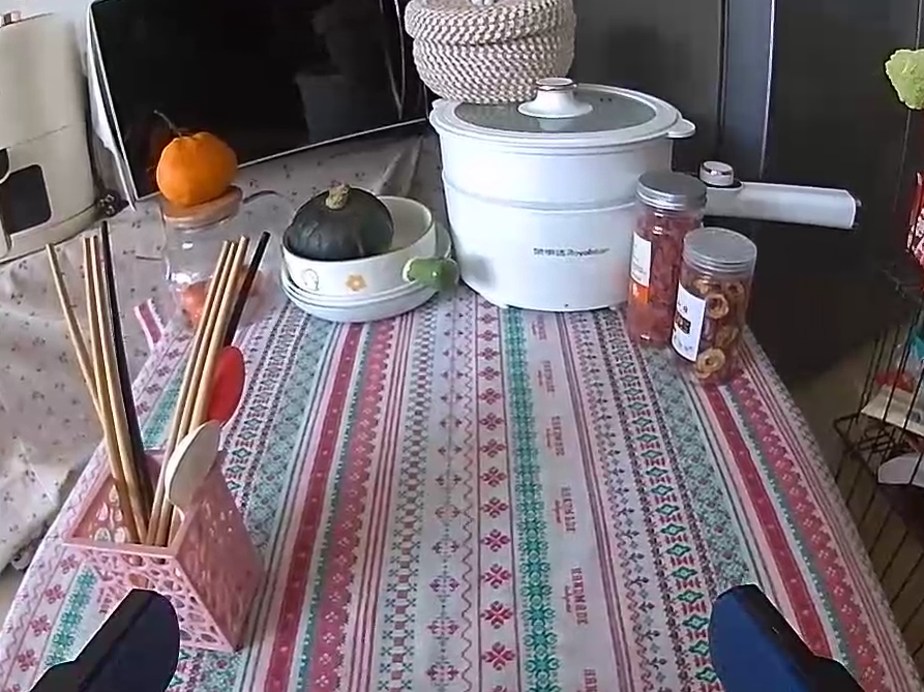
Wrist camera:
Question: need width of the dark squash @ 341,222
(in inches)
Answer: Best guess: 3.8 in.

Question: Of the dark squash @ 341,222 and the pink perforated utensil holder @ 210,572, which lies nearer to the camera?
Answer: The pink perforated utensil holder is nearer.

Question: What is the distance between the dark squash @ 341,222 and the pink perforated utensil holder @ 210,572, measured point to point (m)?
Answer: roughly 0.355 m

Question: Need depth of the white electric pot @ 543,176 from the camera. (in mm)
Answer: Roughly 483 mm.

